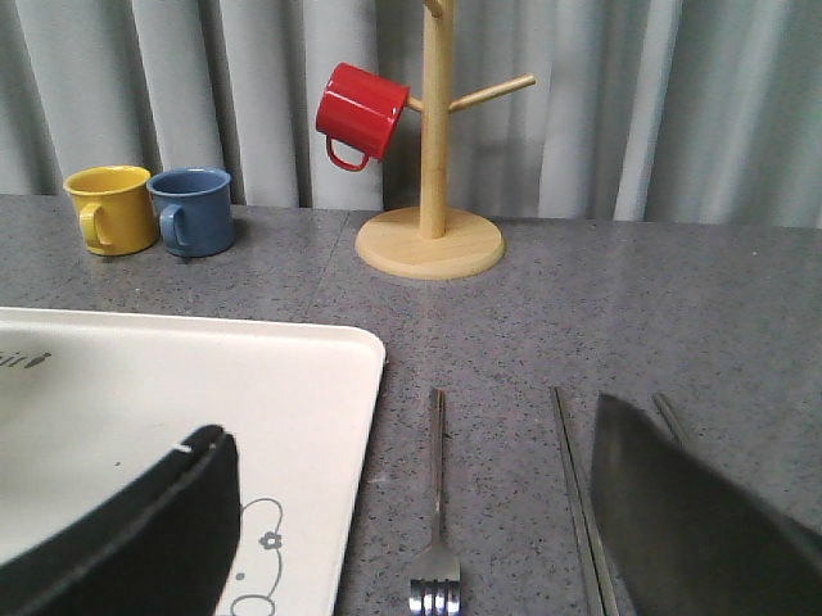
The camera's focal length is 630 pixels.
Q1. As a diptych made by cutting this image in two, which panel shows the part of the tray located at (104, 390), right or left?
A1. left

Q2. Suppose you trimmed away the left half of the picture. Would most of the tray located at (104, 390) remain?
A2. no

